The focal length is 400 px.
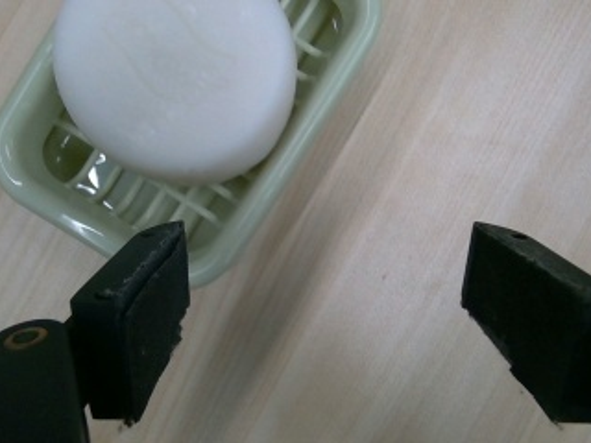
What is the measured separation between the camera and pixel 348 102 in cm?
15.7

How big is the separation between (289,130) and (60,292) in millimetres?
109

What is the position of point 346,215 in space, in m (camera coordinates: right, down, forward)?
(0.020, -0.003, 0.159)

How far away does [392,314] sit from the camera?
16.3 centimetres

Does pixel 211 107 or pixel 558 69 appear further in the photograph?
pixel 558 69

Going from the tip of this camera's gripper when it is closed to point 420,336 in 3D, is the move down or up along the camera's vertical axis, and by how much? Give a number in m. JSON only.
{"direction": "down", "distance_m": 0.040}

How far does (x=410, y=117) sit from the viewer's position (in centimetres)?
15.9

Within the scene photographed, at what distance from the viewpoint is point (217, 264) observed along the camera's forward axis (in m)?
0.12

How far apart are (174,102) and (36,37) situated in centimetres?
9.1

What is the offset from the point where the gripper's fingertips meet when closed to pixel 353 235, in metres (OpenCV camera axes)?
(0.015, -0.002, 0.046)

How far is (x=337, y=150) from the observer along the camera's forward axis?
15.8 cm

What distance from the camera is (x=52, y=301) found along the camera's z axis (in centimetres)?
15.4

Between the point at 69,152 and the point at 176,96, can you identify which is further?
the point at 69,152

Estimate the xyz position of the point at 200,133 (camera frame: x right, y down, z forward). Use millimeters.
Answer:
(-24, -22, 103)

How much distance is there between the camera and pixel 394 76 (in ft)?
0.52

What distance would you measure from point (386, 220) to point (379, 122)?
3.9 cm

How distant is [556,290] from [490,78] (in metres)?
0.12

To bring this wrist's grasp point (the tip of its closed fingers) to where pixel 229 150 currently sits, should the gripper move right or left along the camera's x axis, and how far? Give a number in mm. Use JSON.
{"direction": "left", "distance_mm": 26}

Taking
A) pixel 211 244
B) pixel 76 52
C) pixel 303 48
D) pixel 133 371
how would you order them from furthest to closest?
pixel 303 48
pixel 211 244
pixel 76 52
pixel 133 371

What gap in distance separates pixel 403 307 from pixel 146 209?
10.7 cm

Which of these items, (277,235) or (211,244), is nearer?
(211,244)

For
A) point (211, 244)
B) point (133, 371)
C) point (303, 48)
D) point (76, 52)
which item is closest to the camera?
point (133, 371)

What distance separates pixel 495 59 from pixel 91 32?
0.15 meters

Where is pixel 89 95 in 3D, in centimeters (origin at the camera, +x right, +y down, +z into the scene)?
(-5.2, -3.2, 10.1)

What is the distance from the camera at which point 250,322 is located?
159 mm

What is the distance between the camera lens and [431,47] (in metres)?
0.16

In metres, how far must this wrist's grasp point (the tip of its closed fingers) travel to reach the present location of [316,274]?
0.05
